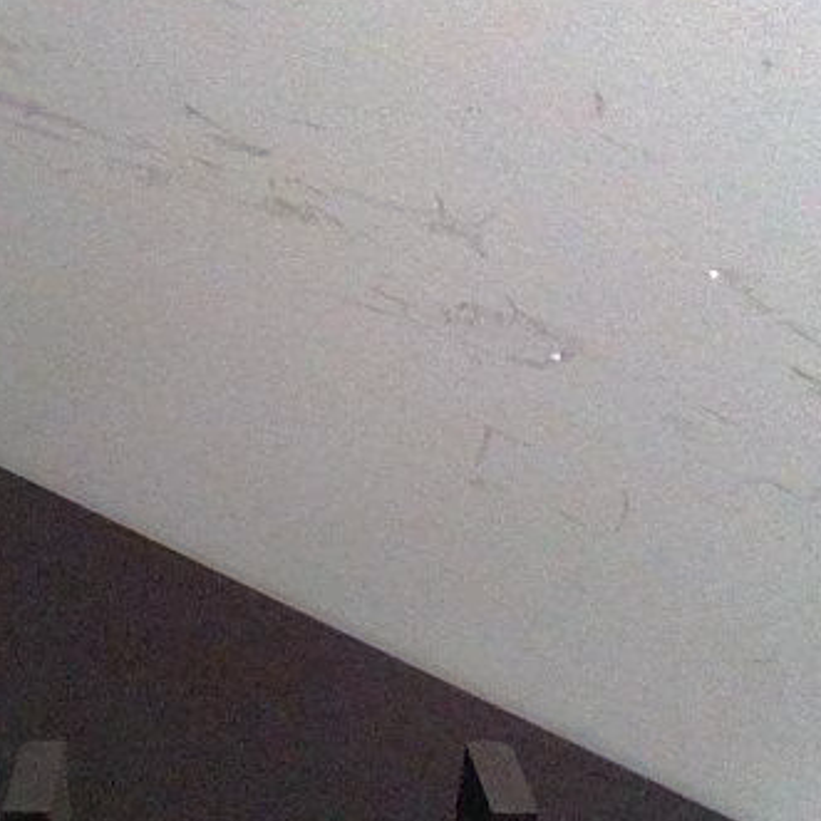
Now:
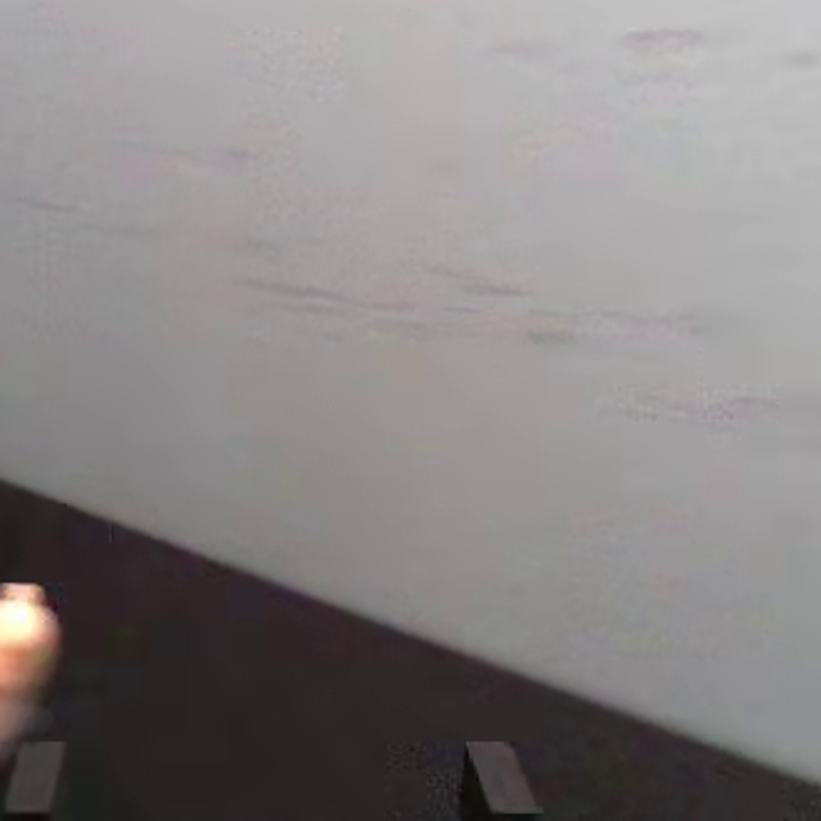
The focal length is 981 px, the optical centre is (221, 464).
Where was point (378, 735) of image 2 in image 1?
[47, 613]
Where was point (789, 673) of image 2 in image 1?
[457, 584]
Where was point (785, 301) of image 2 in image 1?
[521, 209]
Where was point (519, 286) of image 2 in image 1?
[268, 145]
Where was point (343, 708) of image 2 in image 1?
[11, 581]
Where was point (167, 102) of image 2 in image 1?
out of view
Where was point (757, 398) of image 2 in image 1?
[479, 304]
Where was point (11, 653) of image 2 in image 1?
out of view
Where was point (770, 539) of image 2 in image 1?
[464, 449]
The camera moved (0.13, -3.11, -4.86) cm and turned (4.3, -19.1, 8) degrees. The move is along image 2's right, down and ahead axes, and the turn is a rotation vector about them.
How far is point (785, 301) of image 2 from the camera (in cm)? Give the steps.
In image 1: (521, 209)
Lens distortion: small
With the camera's turn undone = (521, 209) rotated by (-4.3, 19.1, -8) degrees = (881, 180)
Disparity in y = 180 - 301 = -121 px
Pixels from centre = 180 - 464 = -284 px
Depth = (focal length · move down - pixels from centre · move ahead) / disparity = (981 · (-3.11) - (-284) · (-4.86)) / (-121) = (-3050.91 - 1380.24) / (-121) = -4431.15 / (-121) = 36.6 cm
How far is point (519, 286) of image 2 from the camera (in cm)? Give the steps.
In image 1: (268, 145)
Lens distortion: small
With the camera's turn undone = (268, 145) rotated by (-4.3, 19.1, -8) degrees = (564, 179)
Disparity in y = 179 - 286 = -107 px
Pixels from centre = 179 - 464 = -285 px
Depth = (focal length · move down - pixels from centre · move ahead) / disparity = (981 · (-3.11) - (-285) · (-4.86)) / (-107) = (-3050.91 - 1385.1) / (-107) = -4436.01 / (-107) = 41.5 cm
